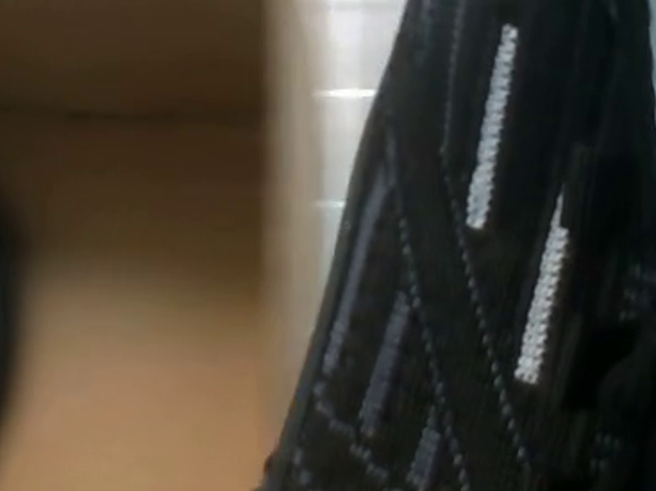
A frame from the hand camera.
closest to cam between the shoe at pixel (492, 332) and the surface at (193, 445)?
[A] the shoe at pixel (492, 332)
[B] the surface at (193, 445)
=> [A] the shoe at pixel (492, 332)
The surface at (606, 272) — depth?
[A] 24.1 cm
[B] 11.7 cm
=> [B] 11.7 cm
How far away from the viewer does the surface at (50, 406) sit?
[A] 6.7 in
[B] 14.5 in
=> [B] 14.5 in
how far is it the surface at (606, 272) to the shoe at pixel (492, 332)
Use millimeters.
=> 16 mm.
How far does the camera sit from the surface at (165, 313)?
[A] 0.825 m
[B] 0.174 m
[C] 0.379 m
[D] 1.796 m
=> [C] 0.379 m
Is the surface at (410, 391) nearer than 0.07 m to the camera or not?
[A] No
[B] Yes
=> [A] No
